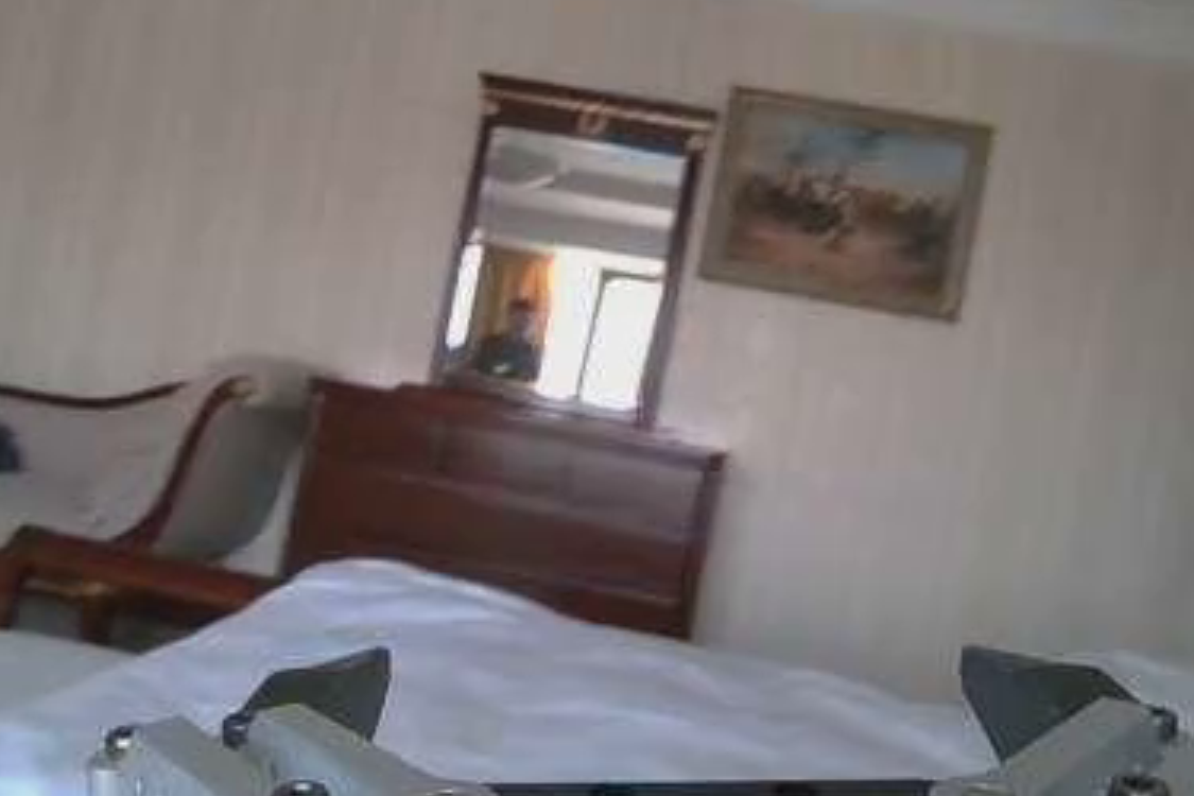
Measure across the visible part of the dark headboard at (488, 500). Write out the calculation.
Real size ~ 106.8 cm
Opposite edges: (306, 470), (705, 536)
Size in pixels = sqrt((705 - 306)**2 + (536 - 470)**2) = 404 px
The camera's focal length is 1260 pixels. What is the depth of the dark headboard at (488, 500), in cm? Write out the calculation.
Depth = focal length * real size / size in pixels = 1260 * 106.8 / 404 = 333.1 cm
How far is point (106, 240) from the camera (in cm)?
384.8
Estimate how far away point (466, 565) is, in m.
3.30
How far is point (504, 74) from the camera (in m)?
3.67
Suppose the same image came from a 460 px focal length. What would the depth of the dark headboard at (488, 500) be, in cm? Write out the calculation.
Depth = focal length * real size / size in pixels = 460 * 106.8 / 404 = 121.6 cm
